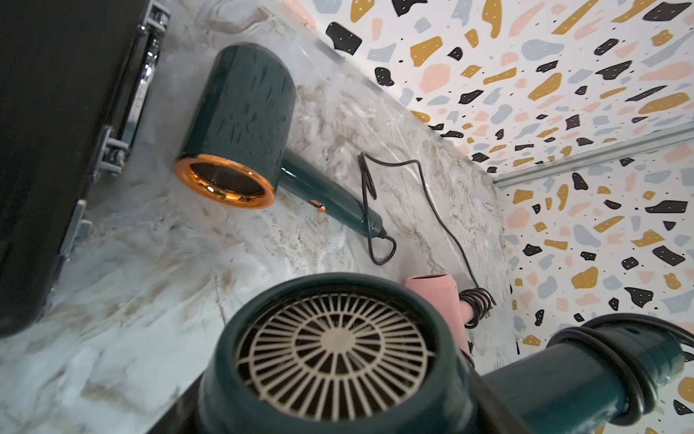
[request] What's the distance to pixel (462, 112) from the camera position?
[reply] Depth: 56.3 cm.
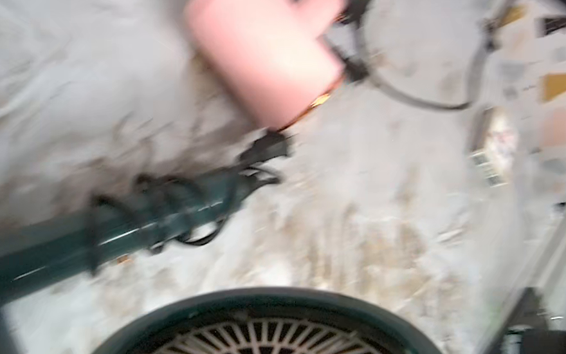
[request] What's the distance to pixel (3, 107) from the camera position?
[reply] Depth: 26.3 cm.
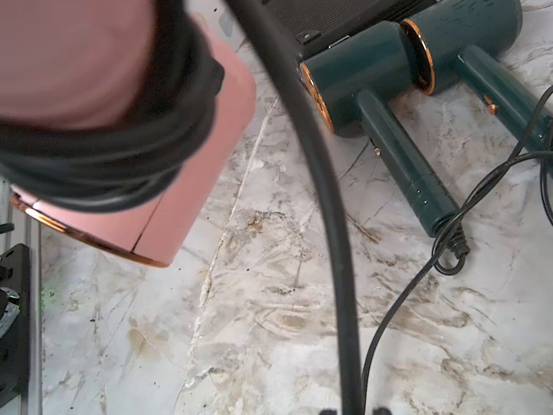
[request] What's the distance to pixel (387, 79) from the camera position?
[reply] Depth: 36.2 cm.
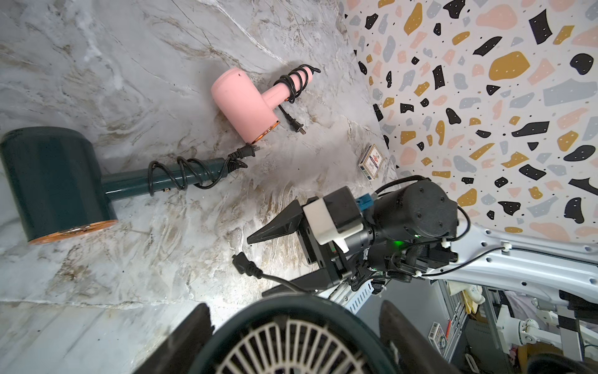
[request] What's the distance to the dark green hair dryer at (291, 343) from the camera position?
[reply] Depth: 7.0 cm.
